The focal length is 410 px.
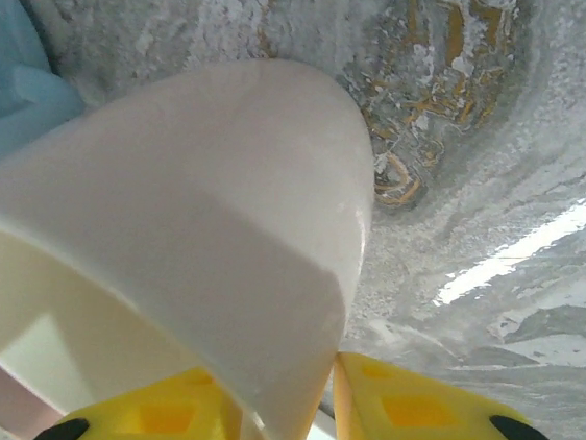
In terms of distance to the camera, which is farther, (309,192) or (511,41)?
(511,41)

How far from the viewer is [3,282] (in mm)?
91

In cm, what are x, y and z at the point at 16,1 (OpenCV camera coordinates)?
(-10.7, -8.4, 15.3)

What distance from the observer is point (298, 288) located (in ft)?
0.22

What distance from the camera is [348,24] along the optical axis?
0.387 ft

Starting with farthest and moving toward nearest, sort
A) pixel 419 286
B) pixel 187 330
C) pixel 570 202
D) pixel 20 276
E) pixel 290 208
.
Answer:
pixel 419 286 → pixel 570 202 → pixel 20 276 → pixel 290 208 → pixel 187 330

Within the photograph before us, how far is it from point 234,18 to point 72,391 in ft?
0.41

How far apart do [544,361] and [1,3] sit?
25.5 cm

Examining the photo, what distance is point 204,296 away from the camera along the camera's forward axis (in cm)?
5.2

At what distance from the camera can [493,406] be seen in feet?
0.22

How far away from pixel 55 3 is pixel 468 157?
162mm

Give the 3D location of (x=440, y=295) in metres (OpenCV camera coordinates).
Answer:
(0.060, 0.031, 0.168)

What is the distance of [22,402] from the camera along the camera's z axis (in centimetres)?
15.7

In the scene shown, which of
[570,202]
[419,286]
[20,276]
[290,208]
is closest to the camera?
[290,208]

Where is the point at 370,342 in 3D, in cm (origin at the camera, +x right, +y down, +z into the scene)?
(3.9, 6.2, 20.6)

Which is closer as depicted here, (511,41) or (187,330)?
(187,330)

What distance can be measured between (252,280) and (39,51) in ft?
0.53

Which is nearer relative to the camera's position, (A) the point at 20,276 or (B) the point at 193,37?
(A) the point at 20,276

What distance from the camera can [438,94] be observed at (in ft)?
0.39

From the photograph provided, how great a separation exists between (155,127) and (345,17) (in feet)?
0.25

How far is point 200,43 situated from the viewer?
14.0 centimetres

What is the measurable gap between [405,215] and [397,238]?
0.46 inches

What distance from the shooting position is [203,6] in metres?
0.13
